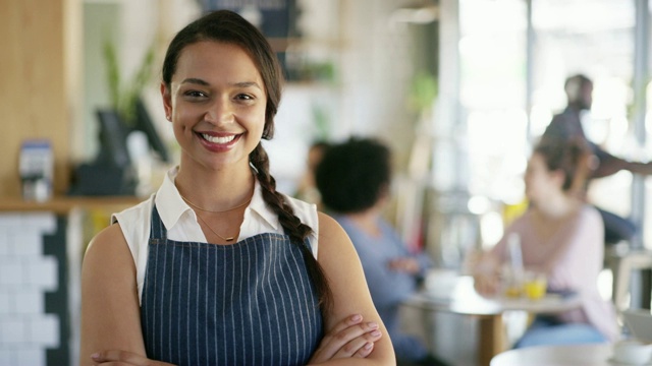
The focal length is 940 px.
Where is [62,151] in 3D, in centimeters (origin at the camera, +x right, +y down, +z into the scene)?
(-125, -15, 448)

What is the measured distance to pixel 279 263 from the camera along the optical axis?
6.07 feet

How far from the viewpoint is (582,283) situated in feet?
14.1

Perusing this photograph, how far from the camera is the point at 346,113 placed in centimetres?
930

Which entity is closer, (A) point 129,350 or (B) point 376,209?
(A) point 129,350

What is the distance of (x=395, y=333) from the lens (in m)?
3.81

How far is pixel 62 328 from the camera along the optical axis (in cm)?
432

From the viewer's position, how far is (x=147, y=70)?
4.64 meters

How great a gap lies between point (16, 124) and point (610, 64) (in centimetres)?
356

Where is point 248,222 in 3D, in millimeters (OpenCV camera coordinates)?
(-154, 77, 1859)

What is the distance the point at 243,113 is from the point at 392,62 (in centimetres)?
770

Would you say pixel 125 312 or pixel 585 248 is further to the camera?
pixel 585 248

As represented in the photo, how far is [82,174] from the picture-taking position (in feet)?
14.5

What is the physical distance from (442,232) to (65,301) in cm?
461

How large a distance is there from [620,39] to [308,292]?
178 inches

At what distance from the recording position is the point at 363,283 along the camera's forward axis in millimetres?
1921

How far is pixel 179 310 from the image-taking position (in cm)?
176

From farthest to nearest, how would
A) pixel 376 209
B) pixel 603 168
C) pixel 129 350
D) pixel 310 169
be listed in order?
1. pixel 310 169
2. pixel 603 168
3. pixel 376 209
4. pixel 129 350

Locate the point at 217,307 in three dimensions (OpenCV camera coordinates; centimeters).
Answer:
(-20, 23, 176)

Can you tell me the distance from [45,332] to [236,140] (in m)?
2.88

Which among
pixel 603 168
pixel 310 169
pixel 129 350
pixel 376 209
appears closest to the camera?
pixel 129 350

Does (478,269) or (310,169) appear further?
(310,169)

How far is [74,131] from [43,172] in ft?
1.00
